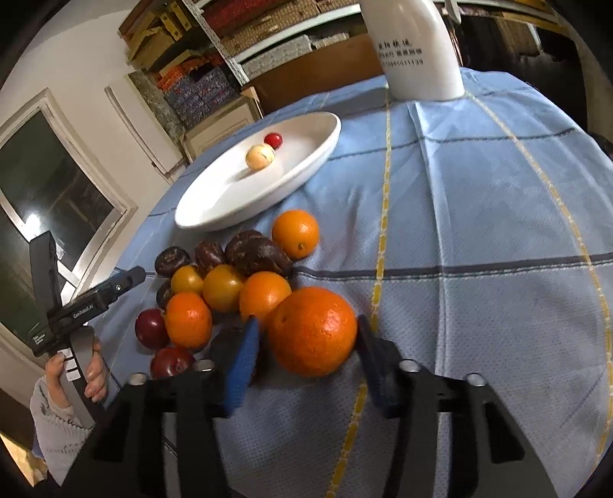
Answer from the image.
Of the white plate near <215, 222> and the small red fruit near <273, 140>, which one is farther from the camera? The small red fruit is further away.
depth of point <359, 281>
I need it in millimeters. It's 148 mm away.
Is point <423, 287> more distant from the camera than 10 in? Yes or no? no
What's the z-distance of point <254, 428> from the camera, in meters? 0.112 m from the camera.
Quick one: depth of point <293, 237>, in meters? 0.165 m.
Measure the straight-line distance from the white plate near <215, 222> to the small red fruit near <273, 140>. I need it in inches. They're about 7.8 in apart.
